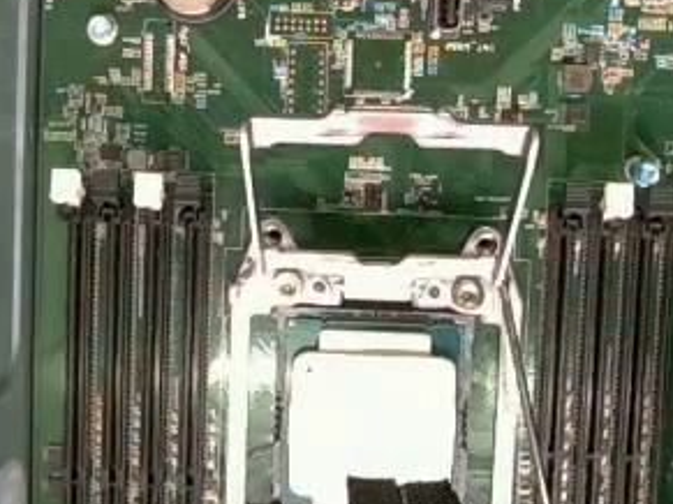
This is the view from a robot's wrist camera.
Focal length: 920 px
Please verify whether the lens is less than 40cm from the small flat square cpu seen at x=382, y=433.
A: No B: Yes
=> B
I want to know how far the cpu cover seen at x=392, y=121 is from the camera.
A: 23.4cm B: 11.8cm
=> A
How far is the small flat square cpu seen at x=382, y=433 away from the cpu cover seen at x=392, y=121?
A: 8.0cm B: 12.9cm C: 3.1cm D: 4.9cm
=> A
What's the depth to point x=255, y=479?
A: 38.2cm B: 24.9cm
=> B
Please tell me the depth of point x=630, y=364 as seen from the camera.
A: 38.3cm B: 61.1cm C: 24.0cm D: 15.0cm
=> C
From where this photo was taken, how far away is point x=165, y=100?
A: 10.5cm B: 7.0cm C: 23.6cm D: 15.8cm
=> C
